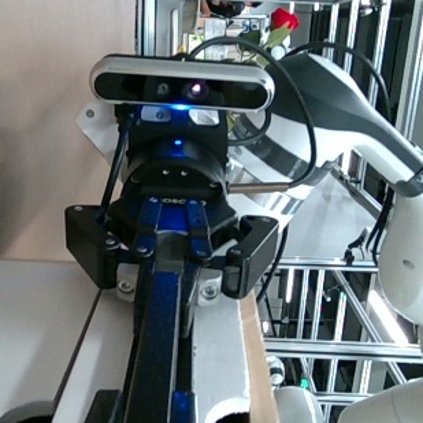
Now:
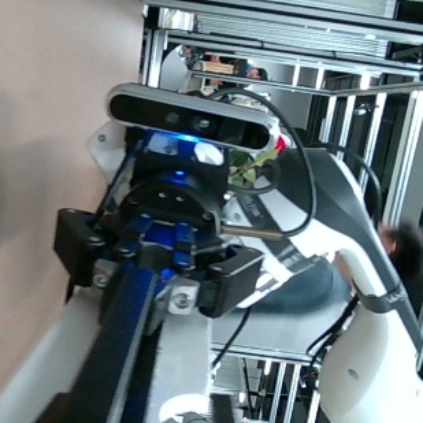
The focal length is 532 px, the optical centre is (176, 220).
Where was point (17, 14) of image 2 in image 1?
out of view
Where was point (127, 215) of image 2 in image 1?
moved
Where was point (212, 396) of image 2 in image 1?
moved
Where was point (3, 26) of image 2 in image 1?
out of view
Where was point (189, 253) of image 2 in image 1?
moved
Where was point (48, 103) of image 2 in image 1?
out of view
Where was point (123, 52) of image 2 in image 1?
out of view
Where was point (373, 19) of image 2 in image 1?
out of view
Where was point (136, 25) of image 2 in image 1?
out of view
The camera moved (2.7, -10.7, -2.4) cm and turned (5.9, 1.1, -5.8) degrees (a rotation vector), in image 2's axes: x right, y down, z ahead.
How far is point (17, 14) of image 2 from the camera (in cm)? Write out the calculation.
Same point in image 1: out of view, so can't triangulate
Depth ≈ 48.8 cm
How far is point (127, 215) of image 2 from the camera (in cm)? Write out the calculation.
Same point in image 1: it moved, so can't triangulate
Depth ≈ 30.3 cm
